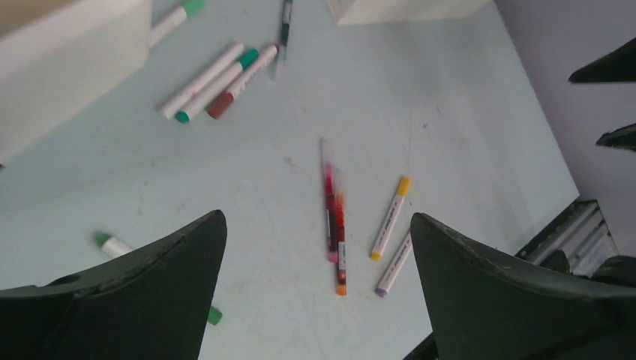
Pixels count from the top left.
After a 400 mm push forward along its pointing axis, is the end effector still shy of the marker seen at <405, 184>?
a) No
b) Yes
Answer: a
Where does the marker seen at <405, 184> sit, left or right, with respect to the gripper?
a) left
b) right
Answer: b
